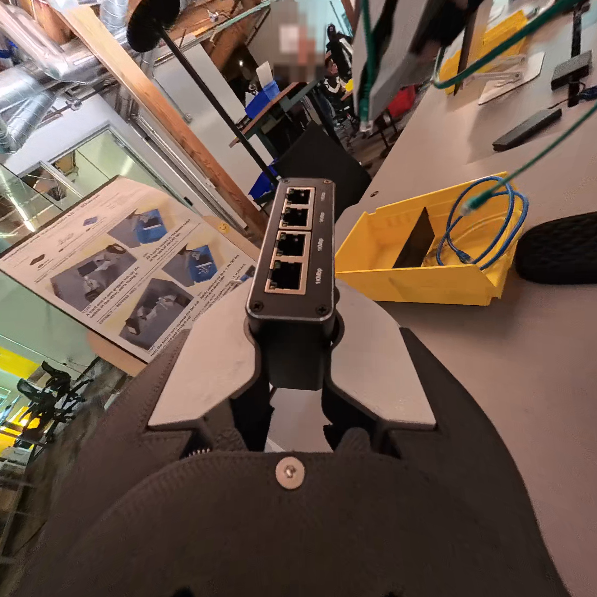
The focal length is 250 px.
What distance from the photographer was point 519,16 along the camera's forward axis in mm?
1034

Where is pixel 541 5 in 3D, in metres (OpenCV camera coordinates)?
(1.087, -1.309, 1.120)

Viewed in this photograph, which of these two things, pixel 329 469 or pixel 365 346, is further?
pixel 365 346

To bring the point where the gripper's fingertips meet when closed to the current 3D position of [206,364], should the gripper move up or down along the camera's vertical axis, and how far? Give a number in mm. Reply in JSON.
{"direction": "down", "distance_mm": 30}

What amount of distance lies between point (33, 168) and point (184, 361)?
4391mm

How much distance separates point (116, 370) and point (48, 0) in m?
4.49

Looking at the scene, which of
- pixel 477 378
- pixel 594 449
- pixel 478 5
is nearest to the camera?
pixel 478 5

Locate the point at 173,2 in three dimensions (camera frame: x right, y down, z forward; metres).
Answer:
(-0.741, -1.747, 1.479)

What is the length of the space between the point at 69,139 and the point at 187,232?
4.05 m

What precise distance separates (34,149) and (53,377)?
155.11 inches

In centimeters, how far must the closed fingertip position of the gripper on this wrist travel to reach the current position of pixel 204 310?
39.3

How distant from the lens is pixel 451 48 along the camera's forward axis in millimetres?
1639

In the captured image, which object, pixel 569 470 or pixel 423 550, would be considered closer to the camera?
pixel 423 550

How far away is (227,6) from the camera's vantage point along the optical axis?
168.60 inches

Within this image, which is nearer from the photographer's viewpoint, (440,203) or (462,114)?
(440,203)

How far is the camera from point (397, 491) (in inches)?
1.86

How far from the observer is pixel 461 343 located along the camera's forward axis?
14.70 inches

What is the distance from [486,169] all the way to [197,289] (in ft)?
2.41

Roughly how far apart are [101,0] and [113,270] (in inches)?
123.93

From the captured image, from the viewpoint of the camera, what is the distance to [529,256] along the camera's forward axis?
1.240 feet

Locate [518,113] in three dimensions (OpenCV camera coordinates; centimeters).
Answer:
(65.0, -54.8, 74.0)

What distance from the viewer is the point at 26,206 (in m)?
3.53

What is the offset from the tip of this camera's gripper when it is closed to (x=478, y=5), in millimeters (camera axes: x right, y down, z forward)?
(139, -217, 49)

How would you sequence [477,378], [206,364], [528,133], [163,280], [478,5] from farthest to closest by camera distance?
[528,133], [163,280], [477,378], [478,5], [206,364]

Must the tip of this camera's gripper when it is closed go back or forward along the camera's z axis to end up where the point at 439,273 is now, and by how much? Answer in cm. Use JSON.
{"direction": "forward", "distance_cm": 22.5}

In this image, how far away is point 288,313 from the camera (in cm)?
8.1

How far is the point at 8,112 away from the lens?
2.39 metres
